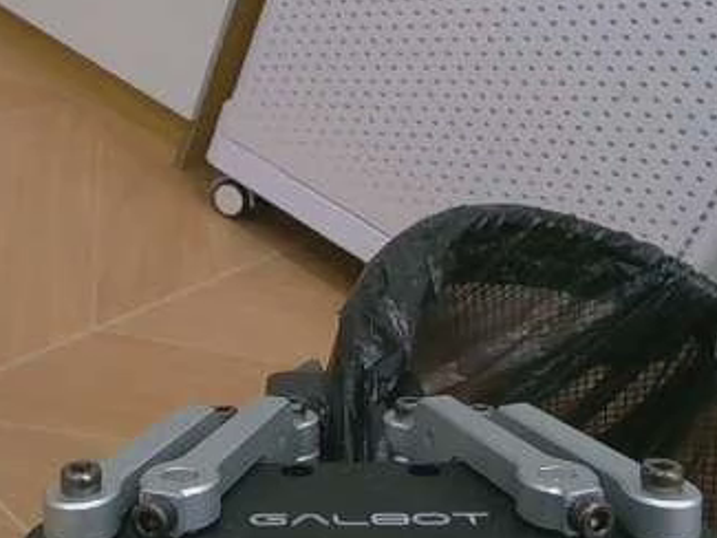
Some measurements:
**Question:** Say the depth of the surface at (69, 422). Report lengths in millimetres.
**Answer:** The surface at (69, 422) sits about 697 millimetres away.

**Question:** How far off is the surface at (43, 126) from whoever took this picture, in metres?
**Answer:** I'd estimate 1.116 metres.

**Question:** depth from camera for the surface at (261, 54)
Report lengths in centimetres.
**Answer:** About 100.6 centimetres.

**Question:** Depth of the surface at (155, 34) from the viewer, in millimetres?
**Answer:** I'd estimate 1102 millimetres.

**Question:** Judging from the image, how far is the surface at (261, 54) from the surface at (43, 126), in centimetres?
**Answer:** My estimate is 33.1 centimetres.

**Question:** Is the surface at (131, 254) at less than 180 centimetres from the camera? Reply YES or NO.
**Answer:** YES

